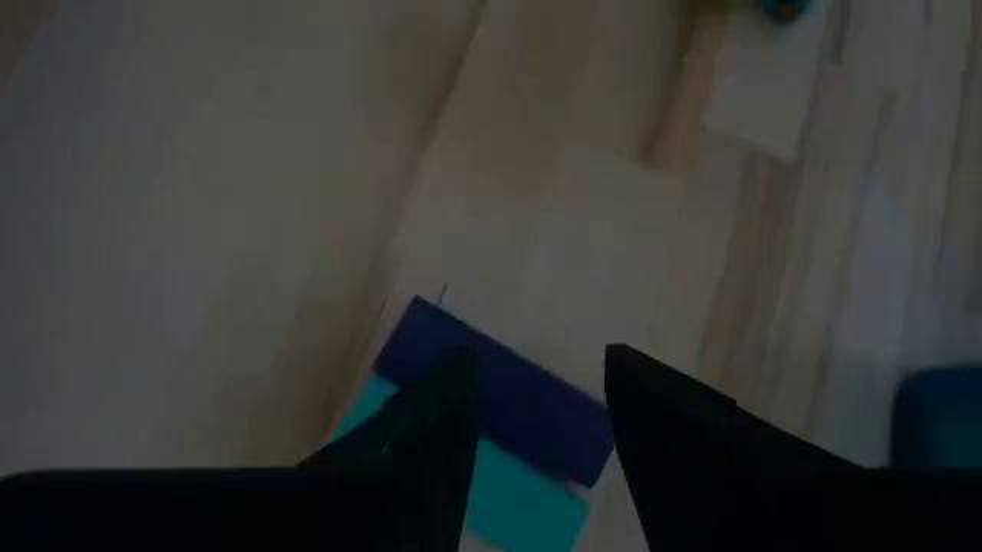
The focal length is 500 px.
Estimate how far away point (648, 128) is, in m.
0.183
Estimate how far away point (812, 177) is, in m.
0.192
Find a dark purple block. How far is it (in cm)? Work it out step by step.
Pixel: (540, 419)
Endpoints: (392, 332), (607, 458)
Span in the image = √((607 − 392)² + (458 − 332)²) = 249 px
Physical span ≈ 7.4 cm
Depth = focal length × physical span ÷ span in the image = 500 × 7.4 ÷ 249 = 14.9 cm
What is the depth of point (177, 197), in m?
0.152
